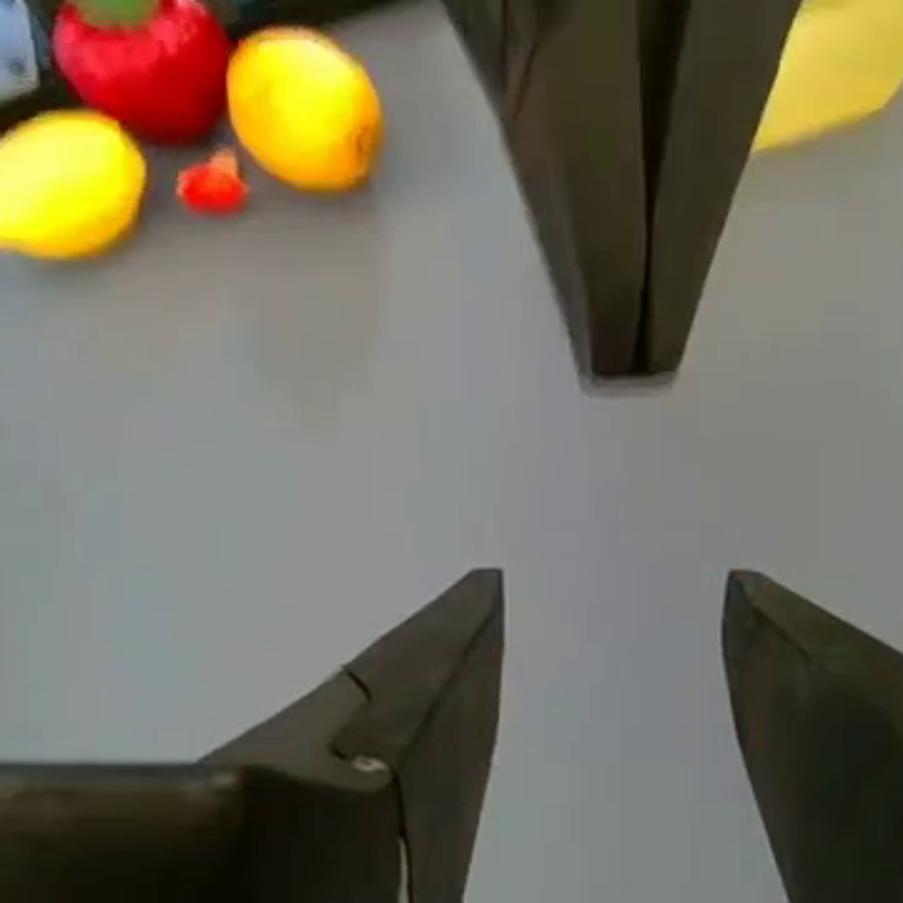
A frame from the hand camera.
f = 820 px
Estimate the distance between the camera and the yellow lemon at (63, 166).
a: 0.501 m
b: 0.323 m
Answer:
b: 0.323 m
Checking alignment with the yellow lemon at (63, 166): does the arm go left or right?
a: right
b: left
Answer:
b: left
